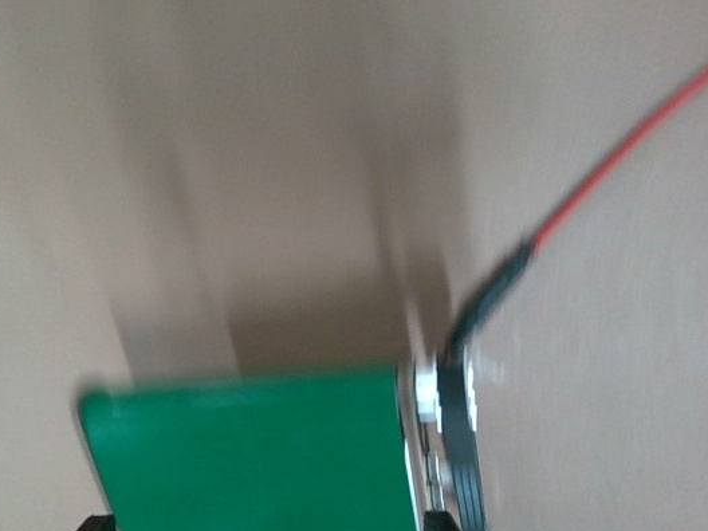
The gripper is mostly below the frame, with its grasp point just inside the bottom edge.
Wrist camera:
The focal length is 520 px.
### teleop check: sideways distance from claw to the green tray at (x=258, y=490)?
11 mm to the left

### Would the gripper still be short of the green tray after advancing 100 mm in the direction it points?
no

